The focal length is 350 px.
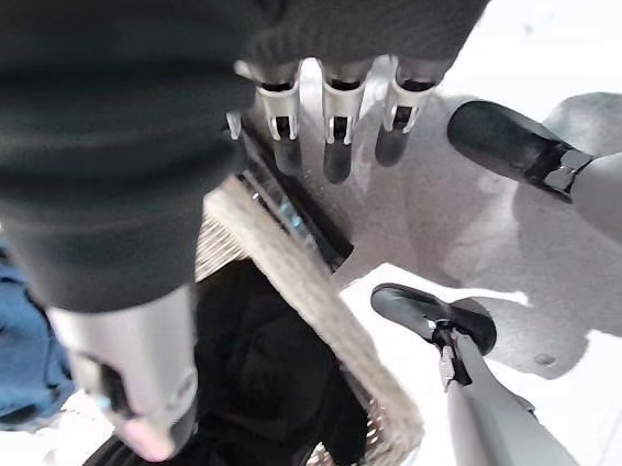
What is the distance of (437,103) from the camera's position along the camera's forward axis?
0.52 meters

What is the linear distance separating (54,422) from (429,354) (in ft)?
1.80

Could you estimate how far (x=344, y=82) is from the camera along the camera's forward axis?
13.3cm

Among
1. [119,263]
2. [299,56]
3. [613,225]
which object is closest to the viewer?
[119,263]

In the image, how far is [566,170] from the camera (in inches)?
16.50

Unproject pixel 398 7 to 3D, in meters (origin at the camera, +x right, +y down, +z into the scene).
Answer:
(0.016, -0.042, 0.070)

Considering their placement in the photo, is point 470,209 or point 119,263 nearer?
point 119,263

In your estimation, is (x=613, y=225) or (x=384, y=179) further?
(x=384, y=179)

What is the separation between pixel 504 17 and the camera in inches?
19.08

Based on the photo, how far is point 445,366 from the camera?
19.38 inches

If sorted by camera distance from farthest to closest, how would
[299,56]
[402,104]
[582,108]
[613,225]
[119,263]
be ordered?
[582,108] > [613,225] > [402,104] > [299,56] > [119,263]

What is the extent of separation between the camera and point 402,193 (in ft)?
1.82

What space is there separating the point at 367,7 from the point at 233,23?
2.9 centimetres

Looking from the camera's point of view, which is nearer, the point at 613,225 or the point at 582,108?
the point at 613,225

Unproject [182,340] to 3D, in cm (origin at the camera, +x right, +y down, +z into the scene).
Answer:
(-2.6, 2.2, 6.8)

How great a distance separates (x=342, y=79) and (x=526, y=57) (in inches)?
18.89

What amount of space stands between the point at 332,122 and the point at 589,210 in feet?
1.12

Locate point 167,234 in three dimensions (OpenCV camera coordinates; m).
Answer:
(-0.024, 0.000, 0.057)

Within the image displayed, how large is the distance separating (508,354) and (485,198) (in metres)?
0.26

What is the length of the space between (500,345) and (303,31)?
63.0cm

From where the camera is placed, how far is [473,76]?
0.51 metres

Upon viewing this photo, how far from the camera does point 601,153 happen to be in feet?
1.61

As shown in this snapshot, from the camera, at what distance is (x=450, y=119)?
1.709ft
